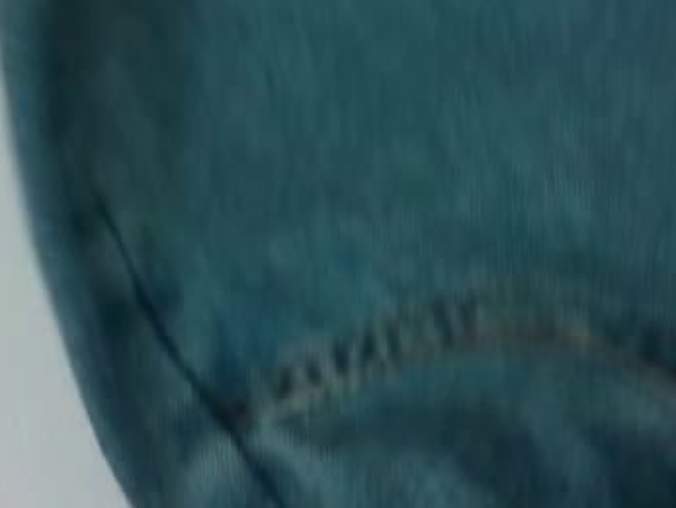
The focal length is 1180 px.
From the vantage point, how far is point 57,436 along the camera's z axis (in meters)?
0.268

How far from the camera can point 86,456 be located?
0.266 metres

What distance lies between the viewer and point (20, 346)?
275 mm

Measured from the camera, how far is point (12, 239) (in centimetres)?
28.0
